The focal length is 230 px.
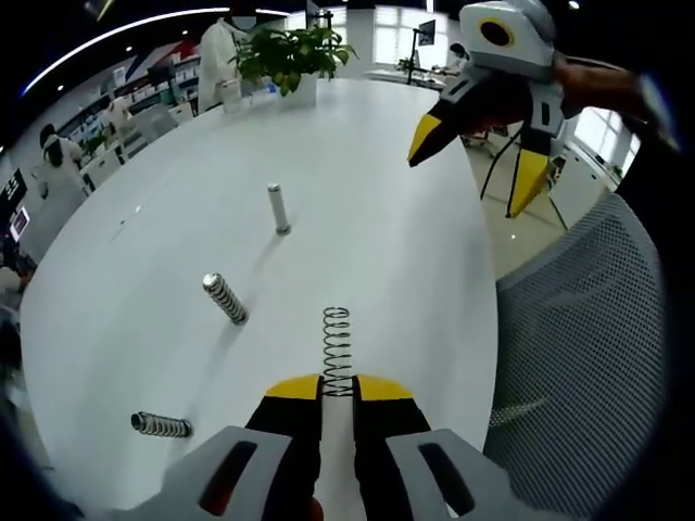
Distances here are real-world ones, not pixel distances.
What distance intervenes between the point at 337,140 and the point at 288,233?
279mm

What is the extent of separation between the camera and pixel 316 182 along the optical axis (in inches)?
12.01

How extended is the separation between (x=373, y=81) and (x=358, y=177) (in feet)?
5.024

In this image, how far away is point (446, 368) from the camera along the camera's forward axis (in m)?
0.156

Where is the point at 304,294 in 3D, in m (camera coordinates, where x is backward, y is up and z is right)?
(-0.197, -0.021, -0.032)

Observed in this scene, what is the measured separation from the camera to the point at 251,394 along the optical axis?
0.144 meters

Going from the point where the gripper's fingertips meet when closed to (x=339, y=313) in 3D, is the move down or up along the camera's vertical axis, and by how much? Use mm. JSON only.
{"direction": "up", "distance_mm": 24}

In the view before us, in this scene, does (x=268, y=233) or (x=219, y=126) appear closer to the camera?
(x=268, y=233)

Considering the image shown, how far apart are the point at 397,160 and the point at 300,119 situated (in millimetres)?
344

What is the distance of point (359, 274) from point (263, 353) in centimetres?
11.0

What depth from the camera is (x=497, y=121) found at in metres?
0.138

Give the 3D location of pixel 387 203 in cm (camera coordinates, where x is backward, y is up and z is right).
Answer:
(-27.6, 8.4, 5.7)

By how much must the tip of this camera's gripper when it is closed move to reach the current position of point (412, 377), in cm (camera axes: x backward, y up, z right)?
(-3.8, -2.1, 4.9)

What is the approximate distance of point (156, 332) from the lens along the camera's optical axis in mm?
167

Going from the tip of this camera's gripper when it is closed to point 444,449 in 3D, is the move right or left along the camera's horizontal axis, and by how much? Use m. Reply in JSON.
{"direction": "right", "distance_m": 0.026}

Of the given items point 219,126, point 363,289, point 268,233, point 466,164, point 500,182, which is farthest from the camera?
point 500,182

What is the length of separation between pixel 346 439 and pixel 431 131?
0.769 feet

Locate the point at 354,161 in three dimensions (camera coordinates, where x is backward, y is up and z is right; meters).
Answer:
(-0.348, 0.180, 0.021)

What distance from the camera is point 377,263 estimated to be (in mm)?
218

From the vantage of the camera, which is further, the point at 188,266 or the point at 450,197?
the point at 450,197

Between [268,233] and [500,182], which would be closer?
[268,233]

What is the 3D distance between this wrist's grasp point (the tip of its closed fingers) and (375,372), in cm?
4.9

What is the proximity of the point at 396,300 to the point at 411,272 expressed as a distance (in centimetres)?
3.4

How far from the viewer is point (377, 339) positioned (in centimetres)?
17.3

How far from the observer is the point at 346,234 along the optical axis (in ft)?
0.791

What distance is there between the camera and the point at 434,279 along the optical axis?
8.15 inches

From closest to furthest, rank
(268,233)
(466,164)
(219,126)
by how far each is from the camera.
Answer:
(268,233)
(466,164)
(219,126)
